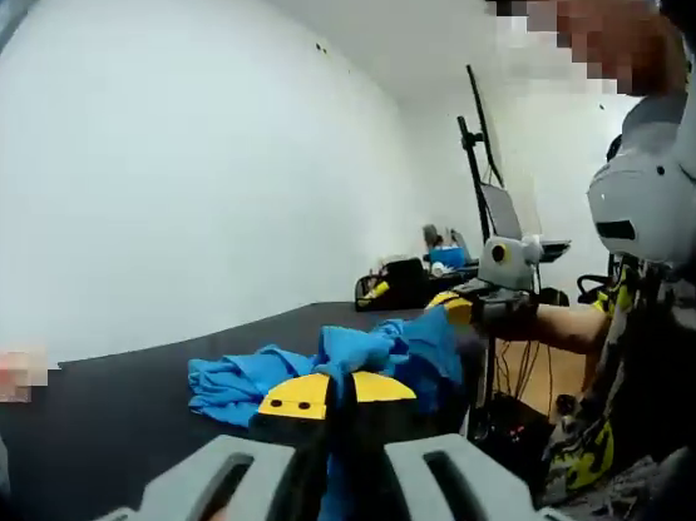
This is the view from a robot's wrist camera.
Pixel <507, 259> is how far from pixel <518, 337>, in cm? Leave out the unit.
13.2
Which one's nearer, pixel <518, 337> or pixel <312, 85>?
pixel <518, 337>
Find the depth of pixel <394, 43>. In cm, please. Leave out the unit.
161.6
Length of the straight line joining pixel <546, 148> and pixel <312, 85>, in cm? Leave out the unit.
214.5
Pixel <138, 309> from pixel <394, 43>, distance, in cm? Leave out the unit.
240.0
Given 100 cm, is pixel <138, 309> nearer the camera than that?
yep
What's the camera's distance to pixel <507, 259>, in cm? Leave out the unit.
30.3
